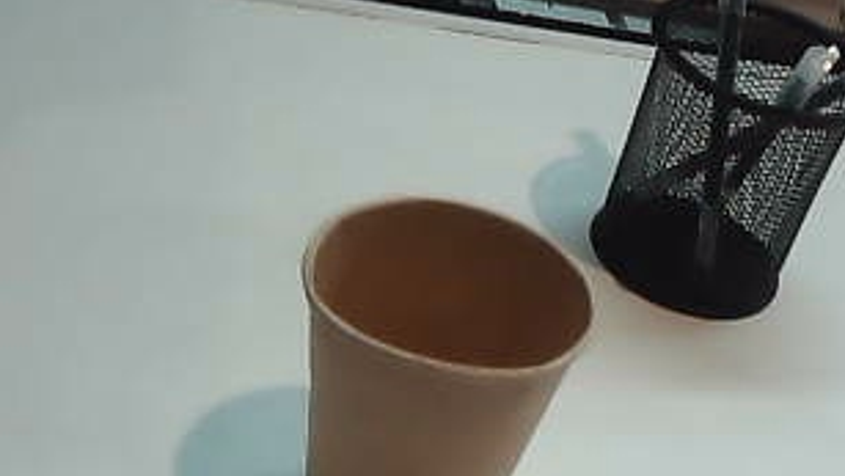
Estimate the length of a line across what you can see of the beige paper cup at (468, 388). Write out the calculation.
Real size ~ 6.3 cm
Edge pixels: (313, 390), (555, 387)
Apparent size = sqrt((555 - 313)**2 + (390 - 387)**2) = 242 px
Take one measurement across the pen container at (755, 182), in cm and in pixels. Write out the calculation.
Real size ~ 12.7 cm
Edge pixels: (692, 311), (782, 8)
Apparent size = sqrt((782 - 692)**2 + (311 - 8)**2) = 316 px
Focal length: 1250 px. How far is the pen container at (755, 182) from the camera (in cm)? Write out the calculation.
Distance = focal length * real size / apparent size = 1250 * 12.7 / 316 = 50.2 cm
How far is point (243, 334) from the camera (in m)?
0.422
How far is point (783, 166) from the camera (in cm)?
46.1
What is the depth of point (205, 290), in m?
0.433
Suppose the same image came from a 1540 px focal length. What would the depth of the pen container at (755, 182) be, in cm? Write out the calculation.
Distance = focal length * real size / apparent size = 1540 * 12.7 / 316 = 61.9 cm
